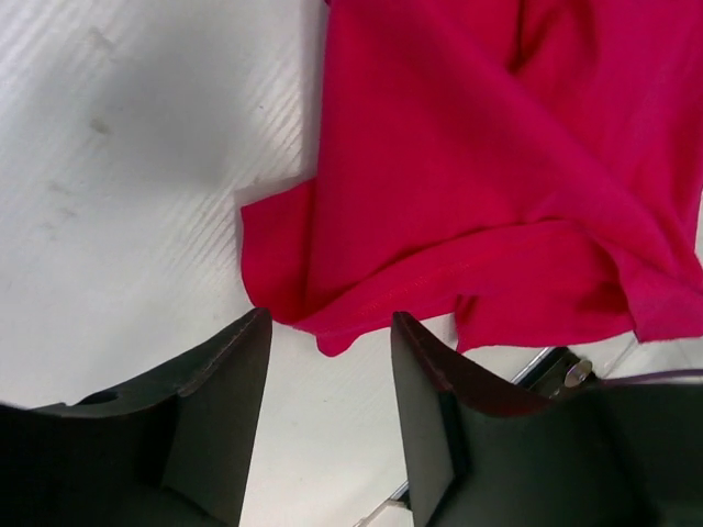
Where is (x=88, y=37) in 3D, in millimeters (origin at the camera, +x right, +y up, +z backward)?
(-87, 78, -142)

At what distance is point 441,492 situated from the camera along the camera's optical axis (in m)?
0.07

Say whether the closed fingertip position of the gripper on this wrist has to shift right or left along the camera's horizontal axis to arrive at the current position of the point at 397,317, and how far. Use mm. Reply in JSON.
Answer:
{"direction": "right", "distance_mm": 22}

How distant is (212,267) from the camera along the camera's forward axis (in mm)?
201

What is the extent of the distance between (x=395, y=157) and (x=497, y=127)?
0.04 metres

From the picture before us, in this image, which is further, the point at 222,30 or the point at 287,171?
the point at 287,171

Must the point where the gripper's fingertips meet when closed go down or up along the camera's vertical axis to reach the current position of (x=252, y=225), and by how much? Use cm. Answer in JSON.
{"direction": "up", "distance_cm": 3.7}

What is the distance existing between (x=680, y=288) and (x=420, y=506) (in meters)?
0.28

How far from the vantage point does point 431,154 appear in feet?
0.64

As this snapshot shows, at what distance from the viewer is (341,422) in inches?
11.66

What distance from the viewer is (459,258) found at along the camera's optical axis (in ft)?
0.76

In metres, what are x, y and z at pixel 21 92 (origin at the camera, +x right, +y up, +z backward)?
(-0.110, 0.060, -0.143)

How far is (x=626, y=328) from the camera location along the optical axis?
0.31 metres

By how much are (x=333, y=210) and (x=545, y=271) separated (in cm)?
15.3

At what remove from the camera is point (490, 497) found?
5.8cm

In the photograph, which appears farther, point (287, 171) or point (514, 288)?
point (514, 288)

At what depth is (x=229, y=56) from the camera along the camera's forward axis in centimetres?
15.9

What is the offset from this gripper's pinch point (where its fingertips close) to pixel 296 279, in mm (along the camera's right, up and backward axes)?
(-20, 12, -62)

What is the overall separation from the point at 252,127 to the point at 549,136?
129mm

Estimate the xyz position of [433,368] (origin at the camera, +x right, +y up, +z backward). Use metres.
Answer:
(0.018, -0.021, -0.092)

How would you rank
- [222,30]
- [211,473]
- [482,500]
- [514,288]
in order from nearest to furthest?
[482,500], [211,473], [222,30], [514,288]

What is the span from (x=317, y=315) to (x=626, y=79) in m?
0.19

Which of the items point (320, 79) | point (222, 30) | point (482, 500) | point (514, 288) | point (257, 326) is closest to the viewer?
point (482, 500)

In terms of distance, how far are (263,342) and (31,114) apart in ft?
0.37

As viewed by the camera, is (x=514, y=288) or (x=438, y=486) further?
(x=514, y=288)

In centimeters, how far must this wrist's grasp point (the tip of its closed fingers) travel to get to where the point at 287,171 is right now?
7.6

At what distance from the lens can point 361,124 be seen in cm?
17.9
